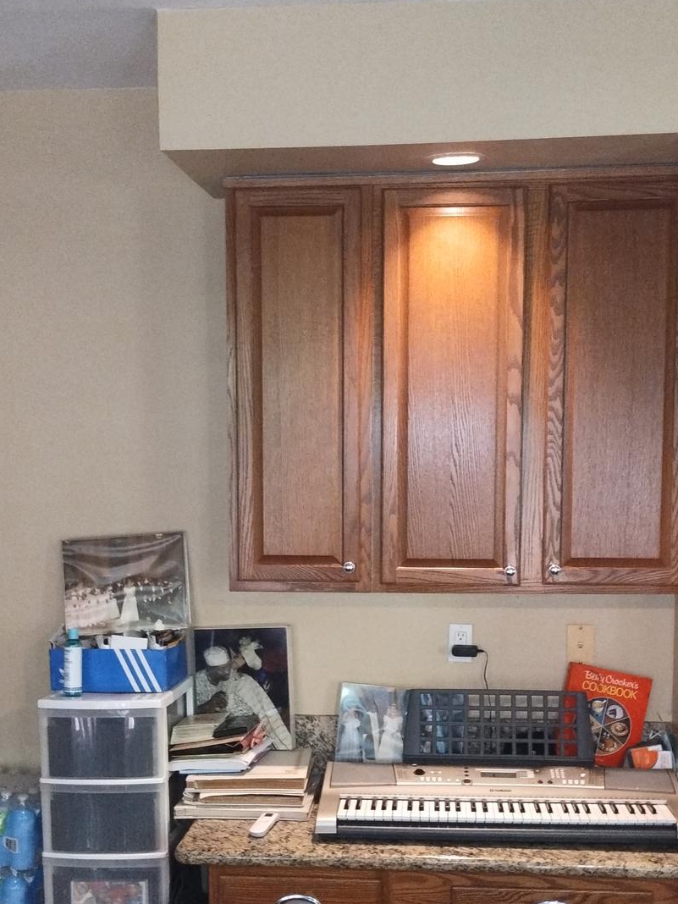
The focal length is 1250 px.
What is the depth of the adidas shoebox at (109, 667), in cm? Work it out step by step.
Opposite edges: (49, 671), (187, 666)
Physical span ≈ 39.5 cm
Span in pixels = sqrt((187 - 49)^2 + (671 - 666)^2) = 138 px
Distance from the camera = focal length * physical span / span in pixels = 1250 * 39.5 / 138 = 357.8 cm
